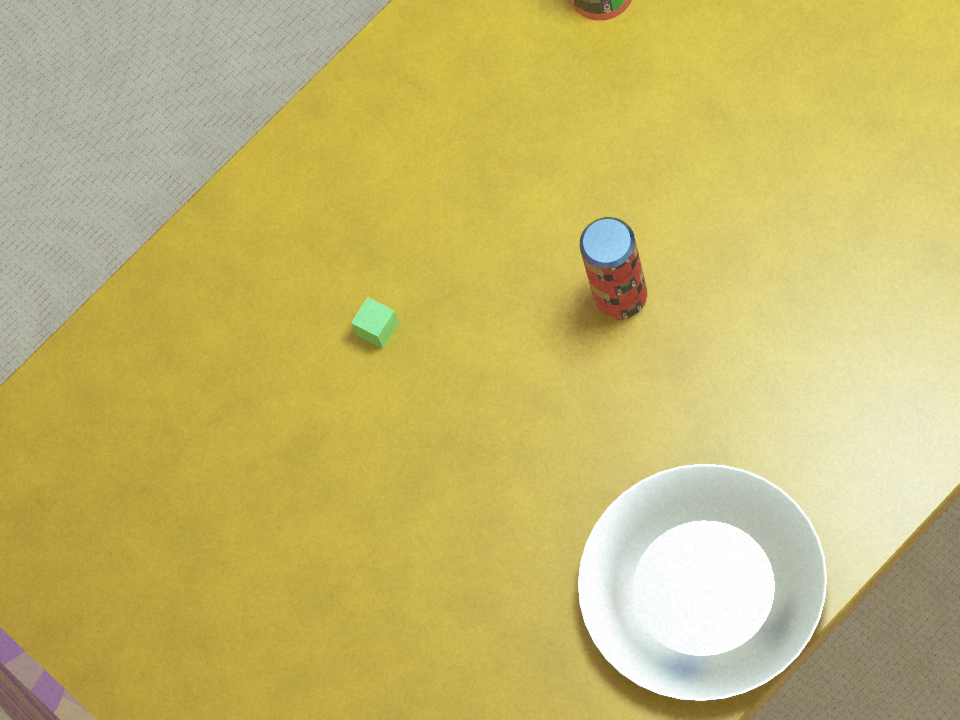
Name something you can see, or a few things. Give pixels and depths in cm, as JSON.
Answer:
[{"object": "plate", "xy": [702, 582], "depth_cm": 331.5}, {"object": "can", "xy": [613, 267], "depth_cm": 331.2}]

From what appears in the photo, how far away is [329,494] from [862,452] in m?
0.52

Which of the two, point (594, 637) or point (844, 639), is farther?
point (844, 639)

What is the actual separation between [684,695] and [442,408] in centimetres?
38.6

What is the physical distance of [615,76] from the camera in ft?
11.59

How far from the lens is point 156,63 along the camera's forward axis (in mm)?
4641

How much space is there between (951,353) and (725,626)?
34.8 centimetres

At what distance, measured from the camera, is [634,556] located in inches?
131.18

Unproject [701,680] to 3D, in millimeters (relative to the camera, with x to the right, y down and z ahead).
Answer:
(206, 298, 3268)

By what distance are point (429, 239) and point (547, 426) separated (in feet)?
0.78

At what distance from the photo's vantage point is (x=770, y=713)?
13.758 ft

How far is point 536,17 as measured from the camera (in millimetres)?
3570

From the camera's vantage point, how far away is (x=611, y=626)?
10.825 ft

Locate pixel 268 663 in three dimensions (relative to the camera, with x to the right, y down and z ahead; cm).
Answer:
(-20.2, 29.0, 334.9)

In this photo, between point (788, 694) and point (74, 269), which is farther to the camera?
point (74, 269)

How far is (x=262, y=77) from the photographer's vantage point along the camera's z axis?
461.1cm

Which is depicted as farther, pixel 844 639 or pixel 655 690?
pixel 844 639

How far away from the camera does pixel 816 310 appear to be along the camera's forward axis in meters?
3.41
